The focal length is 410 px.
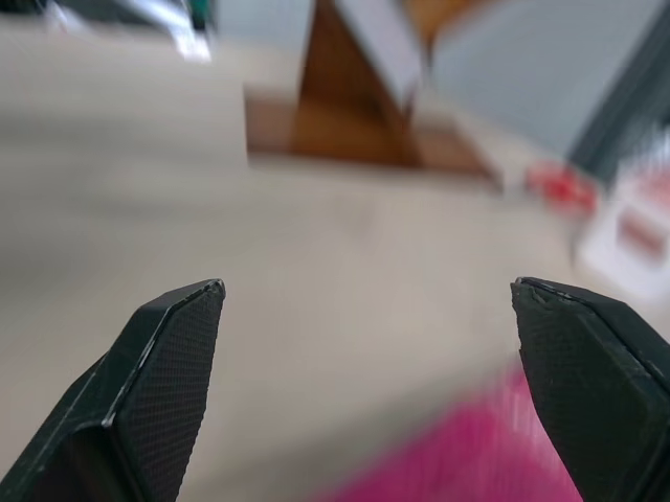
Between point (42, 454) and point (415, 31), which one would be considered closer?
point (42, 454)

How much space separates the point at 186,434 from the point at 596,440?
2.75 inches

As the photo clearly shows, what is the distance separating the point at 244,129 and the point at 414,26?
7.48 inches

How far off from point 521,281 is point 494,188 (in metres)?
0.40

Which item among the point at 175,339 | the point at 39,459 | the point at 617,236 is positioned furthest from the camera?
the point at 617,236

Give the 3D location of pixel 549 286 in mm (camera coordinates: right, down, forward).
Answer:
(48, 8, 89)

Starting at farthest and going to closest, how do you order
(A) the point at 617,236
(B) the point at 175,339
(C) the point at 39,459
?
1. (A) the point at 617,236
2. (B) the point at 175,339
3. (C) the point at 39,459

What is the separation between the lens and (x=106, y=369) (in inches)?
2.50

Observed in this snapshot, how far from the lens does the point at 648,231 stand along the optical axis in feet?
1.07

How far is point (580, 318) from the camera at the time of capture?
0.07 metres

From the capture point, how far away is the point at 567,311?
0.08 metres

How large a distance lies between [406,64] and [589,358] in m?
0.37

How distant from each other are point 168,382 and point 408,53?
1.279 feet

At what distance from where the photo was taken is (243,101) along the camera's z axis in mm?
478

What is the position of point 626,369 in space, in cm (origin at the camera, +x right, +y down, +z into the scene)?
(4.5, 1.8, 6.2)

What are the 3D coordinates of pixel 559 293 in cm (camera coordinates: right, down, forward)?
(4.7, 0.9, 8.3)

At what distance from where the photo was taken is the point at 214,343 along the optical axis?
94 mm

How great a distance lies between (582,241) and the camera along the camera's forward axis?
0.39 metres

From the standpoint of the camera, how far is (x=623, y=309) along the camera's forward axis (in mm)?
75

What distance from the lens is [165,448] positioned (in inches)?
2.65

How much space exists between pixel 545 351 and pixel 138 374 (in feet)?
0.25

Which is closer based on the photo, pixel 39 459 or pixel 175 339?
pixel 39 459
